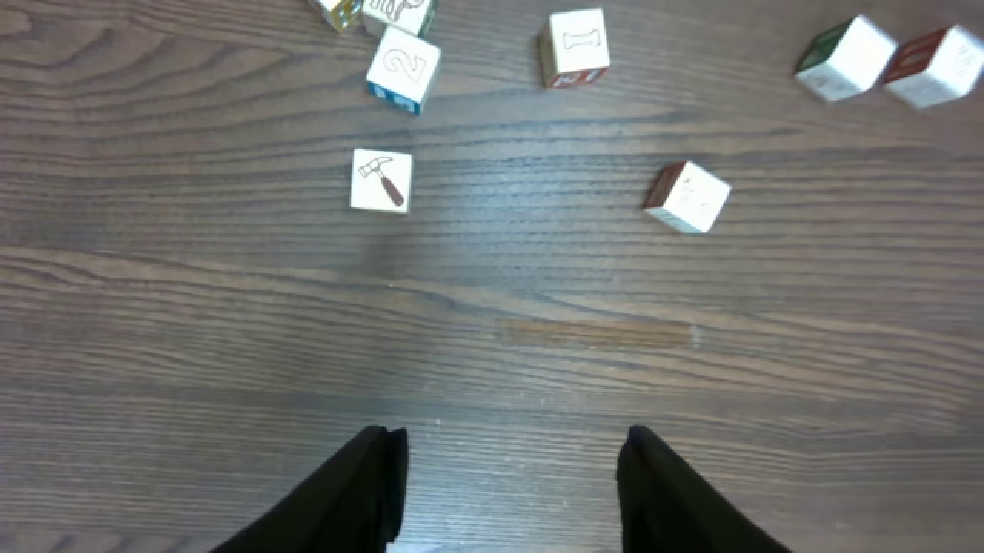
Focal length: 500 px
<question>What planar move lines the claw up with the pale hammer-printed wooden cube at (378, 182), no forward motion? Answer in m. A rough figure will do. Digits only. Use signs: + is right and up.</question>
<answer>(-0.06, 0.00)</answer>
